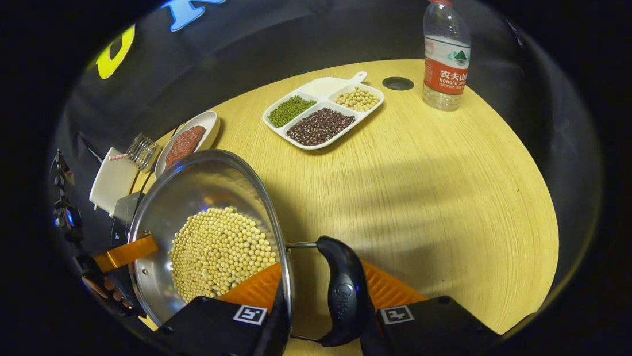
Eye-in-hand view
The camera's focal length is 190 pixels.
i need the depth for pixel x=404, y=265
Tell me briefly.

The depth is 127 mm.

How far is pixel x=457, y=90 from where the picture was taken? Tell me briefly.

168 mm, roughly.

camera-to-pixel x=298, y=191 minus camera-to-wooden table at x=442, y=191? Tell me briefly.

My estimate is 52 mm.

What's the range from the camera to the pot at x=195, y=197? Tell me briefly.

Depth: 216 mm.

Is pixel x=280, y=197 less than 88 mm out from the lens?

no

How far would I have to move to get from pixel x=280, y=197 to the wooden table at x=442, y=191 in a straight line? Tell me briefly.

roughly 175 mm

